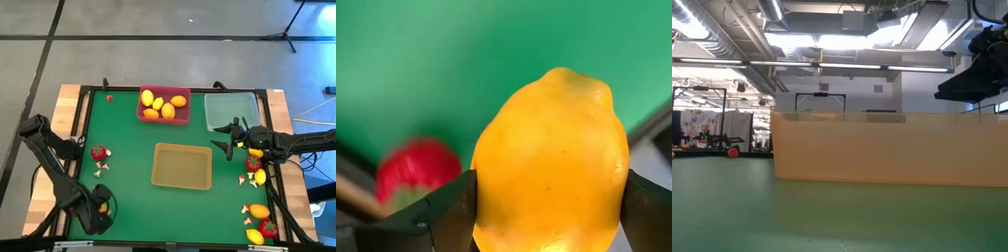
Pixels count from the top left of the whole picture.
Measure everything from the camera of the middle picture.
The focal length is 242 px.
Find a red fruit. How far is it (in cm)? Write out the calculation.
Pixel: (417, 175)
Endpoints: (376, 192), (450, 149)
Span in pixels = sqrt((450 - 376)^2 + (192 - 149)^2) = 86 px
Physical span: about 6.7 cm
Distance = focal length * physical span / span in pixels = 242 * 6.7 / 86 = 18.9 cm
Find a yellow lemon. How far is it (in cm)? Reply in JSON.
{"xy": [549, 168], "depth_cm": 8.4}
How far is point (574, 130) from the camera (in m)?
0.085
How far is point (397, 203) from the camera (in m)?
0.185
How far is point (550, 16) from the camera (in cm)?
18.8
